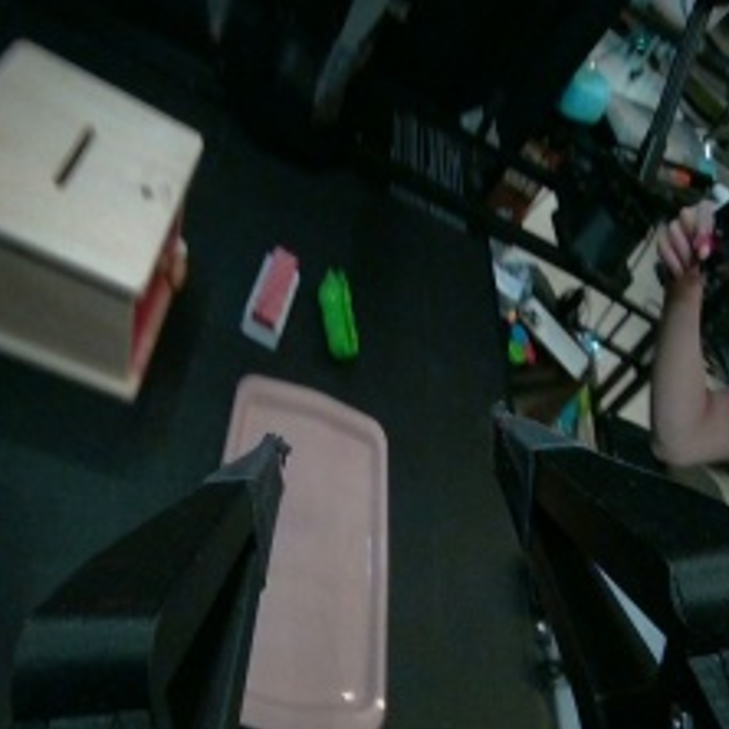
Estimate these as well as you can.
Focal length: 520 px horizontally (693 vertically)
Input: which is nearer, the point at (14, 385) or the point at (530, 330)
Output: The point at (14, 385) sits closer.
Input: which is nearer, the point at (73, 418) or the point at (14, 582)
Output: The point at (14, 582) sits closer.
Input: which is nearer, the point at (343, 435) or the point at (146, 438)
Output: The point at (146, 438) sits closer.
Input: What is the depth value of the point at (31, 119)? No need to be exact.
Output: 482 millimeters from the camera.
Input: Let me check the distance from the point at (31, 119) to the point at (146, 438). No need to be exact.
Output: Roughly 245 millimeters.
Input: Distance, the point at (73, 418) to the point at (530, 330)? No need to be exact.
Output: It comes to 937 millimeters.
